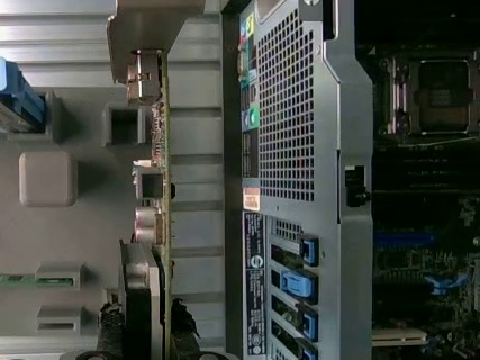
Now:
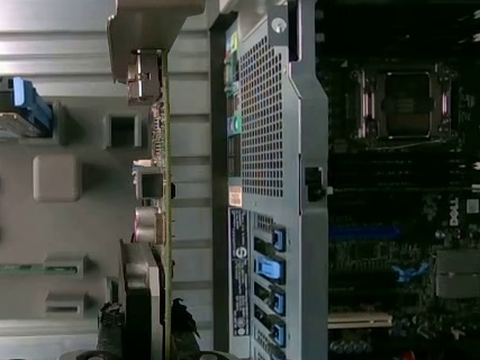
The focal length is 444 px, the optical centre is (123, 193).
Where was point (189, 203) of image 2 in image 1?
[196, 206]
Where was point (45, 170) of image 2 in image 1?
[34, 169]
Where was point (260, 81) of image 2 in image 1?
[283, 67]
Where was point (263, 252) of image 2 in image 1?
[283, 263]
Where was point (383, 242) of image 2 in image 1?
[415, 250]
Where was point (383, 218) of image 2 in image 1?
[415, 224]
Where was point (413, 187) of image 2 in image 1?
[448, 189]
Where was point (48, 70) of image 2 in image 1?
[42, 58]
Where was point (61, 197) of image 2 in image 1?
[53, 201]
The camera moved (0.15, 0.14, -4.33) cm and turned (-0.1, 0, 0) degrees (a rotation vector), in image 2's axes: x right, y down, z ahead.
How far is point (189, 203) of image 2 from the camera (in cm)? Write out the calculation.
In image 1: (196, 206)
Lens distortion: small
Corrected for the turn = (196, 206) rotated by (0.1, 0, 0) degrees = (196, 205)
Parallax in x = 196 - 189 = 7 px, too small to triangulate
Depth ~ 42.1 cm
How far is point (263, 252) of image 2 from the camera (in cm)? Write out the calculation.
In image 1: (283, 263)
Lens distortion: small
Corrected for the turn = (283, 263) rotated by (0.1, 0, 0) degrees = (283, 262)
Parallax in x = 283 - 263 = 20 px
Pixels from centre = 283 - 123 = 160 px
Depth = (focal length * move right - pixels from centre * move ahead) / parallax = (444 * 0.15 - 160 * (-4.33)) / 20 = (66.6 - (-692.8)) / 20 = 759.4 / 20 = 38.0 cm
